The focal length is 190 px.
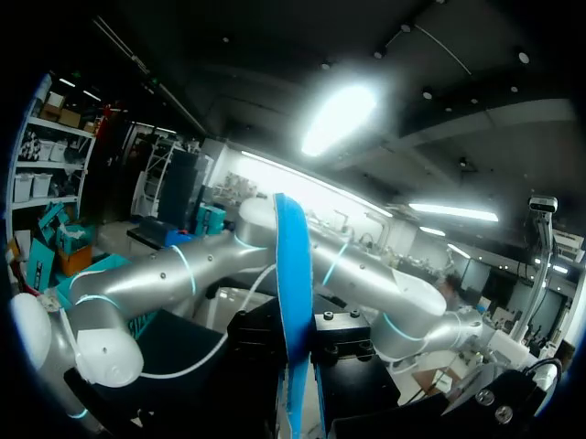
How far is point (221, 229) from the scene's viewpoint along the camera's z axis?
2121 mm

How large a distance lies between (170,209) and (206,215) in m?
0.401

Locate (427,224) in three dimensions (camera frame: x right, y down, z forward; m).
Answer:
(4.060, -0.024, 5.156)

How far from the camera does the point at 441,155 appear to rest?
279.4 cm

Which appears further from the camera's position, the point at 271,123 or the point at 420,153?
the point at 271,123

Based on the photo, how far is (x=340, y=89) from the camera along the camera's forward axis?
2273mm

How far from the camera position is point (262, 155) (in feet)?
18.427

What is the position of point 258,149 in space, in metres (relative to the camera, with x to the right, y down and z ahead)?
(-1.215, -2.310, 5.498)

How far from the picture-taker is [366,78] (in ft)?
6.088

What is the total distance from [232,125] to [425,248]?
7.320m

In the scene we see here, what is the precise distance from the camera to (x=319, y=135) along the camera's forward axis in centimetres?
314.3

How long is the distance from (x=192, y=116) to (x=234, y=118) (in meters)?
1.241

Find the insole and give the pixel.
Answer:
[290,274]

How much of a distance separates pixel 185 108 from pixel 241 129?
213.3 centimetres

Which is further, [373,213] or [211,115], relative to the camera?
[373,213]

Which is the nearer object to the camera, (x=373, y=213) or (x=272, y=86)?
(x=272, y=86)

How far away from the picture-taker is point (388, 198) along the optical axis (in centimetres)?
553.3

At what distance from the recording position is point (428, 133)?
6.637ft
